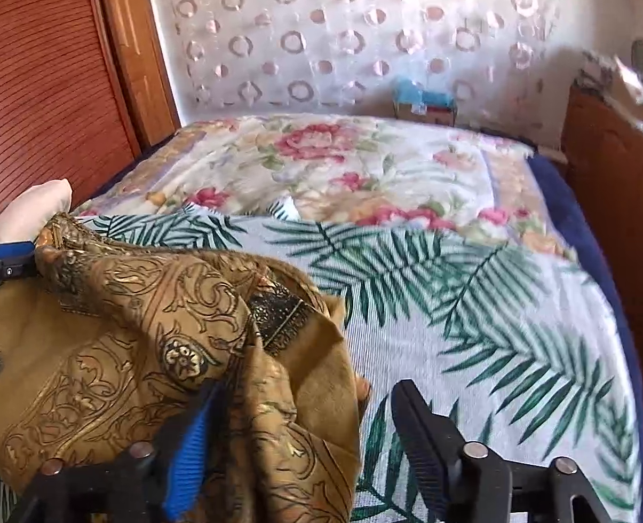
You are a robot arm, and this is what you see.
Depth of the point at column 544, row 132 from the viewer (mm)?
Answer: About 1461 mm.
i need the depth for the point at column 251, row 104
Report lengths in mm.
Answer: The point at column 251, row 104 sits about 1749 mm away.
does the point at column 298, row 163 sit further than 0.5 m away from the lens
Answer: Yep
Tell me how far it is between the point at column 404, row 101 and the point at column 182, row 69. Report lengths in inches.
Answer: That's roughly 51.3 in.
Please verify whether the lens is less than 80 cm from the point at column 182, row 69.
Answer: Nope
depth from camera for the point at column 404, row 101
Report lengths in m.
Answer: The point at column 404, row 101 sits about 1.546 m away.
